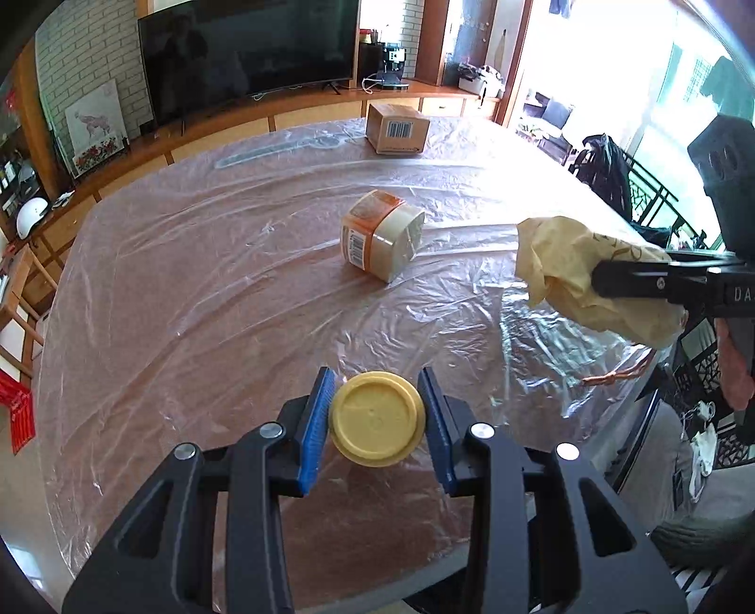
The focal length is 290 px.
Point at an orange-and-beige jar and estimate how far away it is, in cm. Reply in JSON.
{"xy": [382, 241], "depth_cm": 16.0}
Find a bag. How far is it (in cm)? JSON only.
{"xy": [585, 279], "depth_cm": 11.5}
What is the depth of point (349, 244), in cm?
17.5
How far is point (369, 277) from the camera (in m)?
0.19
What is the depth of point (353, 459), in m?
0.09
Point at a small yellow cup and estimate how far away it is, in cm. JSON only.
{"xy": [376, 425], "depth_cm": 9.1}
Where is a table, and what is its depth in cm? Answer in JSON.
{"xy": [188, 293], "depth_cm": 17.1}
